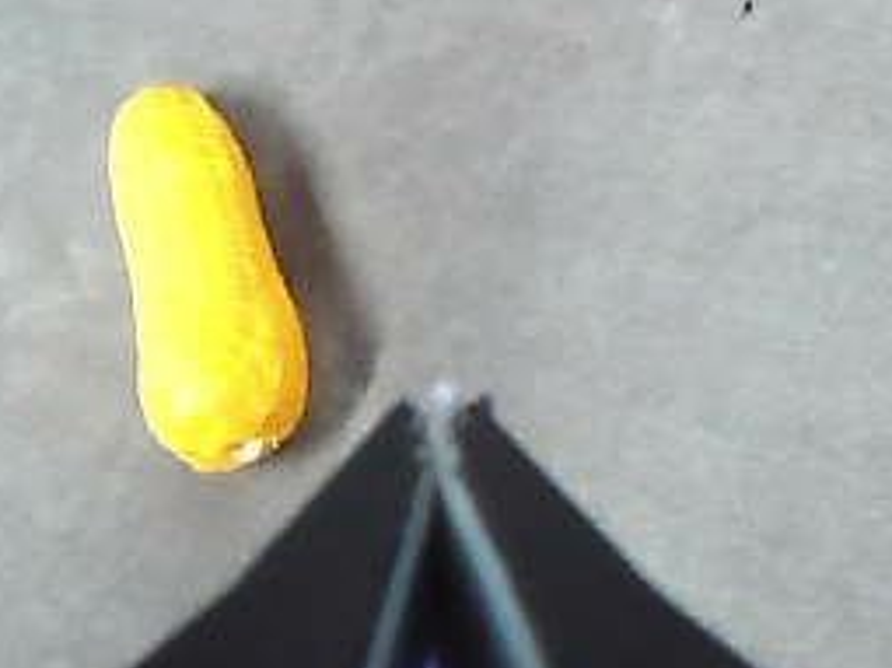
Q: will need to grip the yellow corn cob, how wide is it
Give it in mm. Just the number.
A: 42
